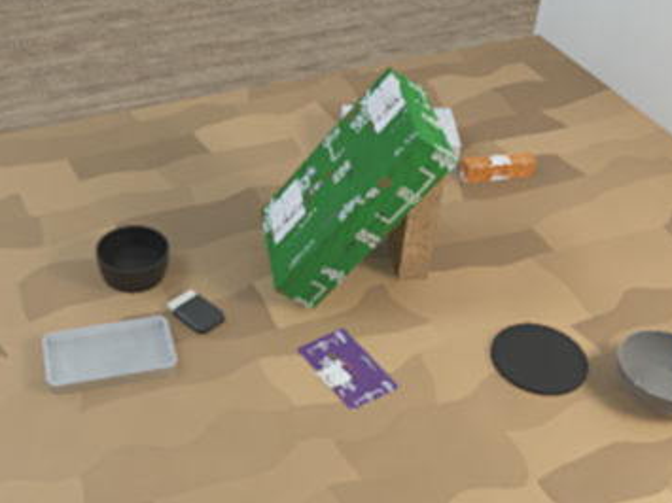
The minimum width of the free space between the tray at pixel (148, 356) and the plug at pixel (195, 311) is 14 mm.
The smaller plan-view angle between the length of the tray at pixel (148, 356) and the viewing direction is 68 degrees.
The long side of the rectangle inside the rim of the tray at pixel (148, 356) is 106 mm.
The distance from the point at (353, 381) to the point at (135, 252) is 264 mm.
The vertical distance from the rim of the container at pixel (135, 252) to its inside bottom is 24 mm.
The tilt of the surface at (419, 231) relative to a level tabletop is 90 degrees.
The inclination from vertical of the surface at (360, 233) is 0 degrees.
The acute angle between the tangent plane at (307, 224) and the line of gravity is 35 degrees.
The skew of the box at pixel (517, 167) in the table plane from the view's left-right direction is 15 degrees.
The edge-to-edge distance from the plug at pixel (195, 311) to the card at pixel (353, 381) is 75 mm.
